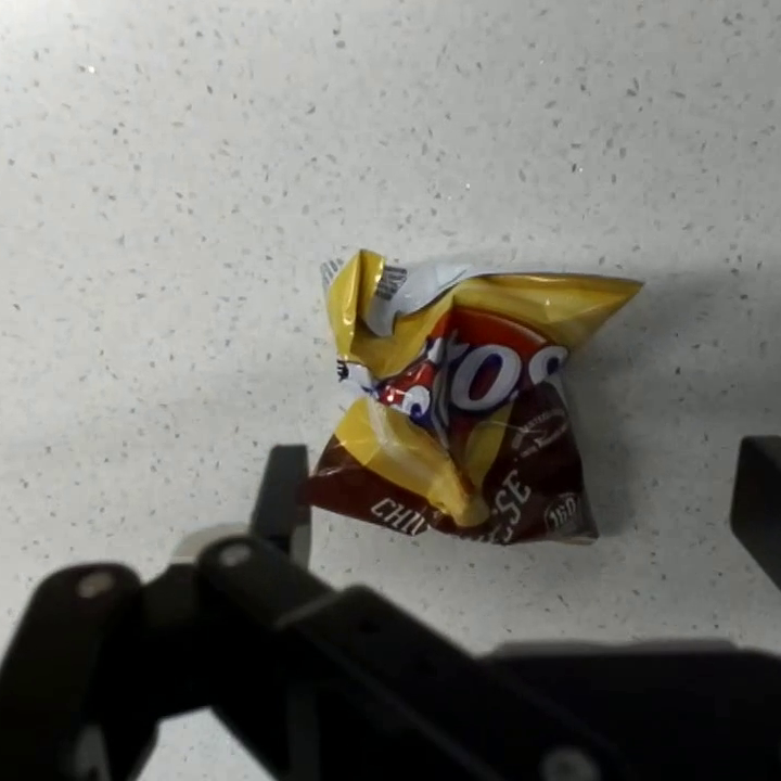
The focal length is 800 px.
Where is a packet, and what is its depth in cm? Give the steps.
Position in the image: (458, 412)
Opposite edges: (457, 535), (485, 274)
Size in pixels = √((485 - 457)² + (535 - 274)²) = 262 px
Real size ≈ 8.4 cm
Depth = focal length · real size / size in pixels = 800 · 8.4 / 262 = 25.6 cm
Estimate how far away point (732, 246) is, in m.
0.267
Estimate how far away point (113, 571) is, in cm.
11.1
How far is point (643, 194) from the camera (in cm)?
26.5
